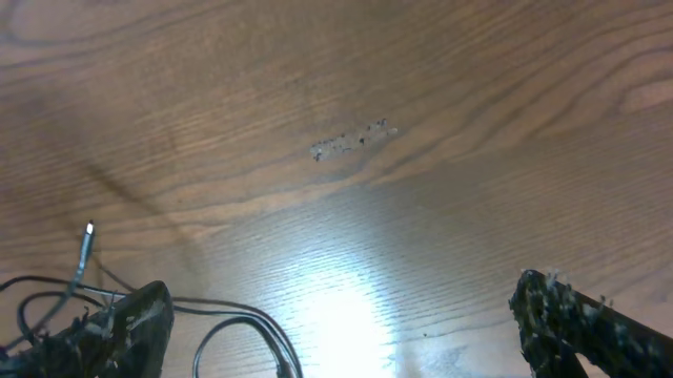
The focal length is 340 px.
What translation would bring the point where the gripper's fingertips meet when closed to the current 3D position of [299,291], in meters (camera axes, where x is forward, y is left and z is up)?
(0.249, 0.034, -0.070)

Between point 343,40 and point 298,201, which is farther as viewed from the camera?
point 298,201

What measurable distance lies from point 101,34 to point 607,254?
1.682 feet

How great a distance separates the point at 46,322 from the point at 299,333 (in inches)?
11.33

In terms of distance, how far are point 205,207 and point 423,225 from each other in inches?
8.36

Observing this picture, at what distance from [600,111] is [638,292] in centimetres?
17.1

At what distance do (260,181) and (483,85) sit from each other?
0.22 meters

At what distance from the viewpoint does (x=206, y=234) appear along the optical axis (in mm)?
343

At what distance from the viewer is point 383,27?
0.29 metres

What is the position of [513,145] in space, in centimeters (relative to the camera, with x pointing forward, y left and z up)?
(30.1, -16.0, 3.7)

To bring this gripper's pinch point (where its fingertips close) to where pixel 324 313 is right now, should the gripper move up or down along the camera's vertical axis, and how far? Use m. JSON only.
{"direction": "down", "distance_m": 0.093}

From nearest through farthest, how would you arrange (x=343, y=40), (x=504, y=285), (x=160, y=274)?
1. (x=343, y=40)
2. (x=504, y=285)
3. (x=160, y=274)

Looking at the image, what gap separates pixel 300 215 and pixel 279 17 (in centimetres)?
18.2

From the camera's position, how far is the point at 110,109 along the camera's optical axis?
13.04 inches

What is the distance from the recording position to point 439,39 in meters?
0.29

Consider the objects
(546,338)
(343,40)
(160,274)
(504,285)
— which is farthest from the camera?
(160,274)

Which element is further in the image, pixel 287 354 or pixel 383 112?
pixel 287 354

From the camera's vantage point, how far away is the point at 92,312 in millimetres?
371

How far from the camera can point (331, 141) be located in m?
0.32

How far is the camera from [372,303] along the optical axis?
1.108ft

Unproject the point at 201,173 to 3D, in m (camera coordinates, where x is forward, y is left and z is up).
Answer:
(0.333, 0.129, 0.013)

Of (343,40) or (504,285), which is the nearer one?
(343,40)

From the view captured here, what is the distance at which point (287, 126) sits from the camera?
318 mm

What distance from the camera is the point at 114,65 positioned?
324 millimetres

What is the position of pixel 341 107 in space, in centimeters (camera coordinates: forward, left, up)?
(31.0, -0.7, 7.2)

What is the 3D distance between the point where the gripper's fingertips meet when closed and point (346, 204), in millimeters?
230

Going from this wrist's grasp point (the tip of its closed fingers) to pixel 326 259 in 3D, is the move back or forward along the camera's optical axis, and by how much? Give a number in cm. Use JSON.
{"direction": "forward", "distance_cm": 24.0}
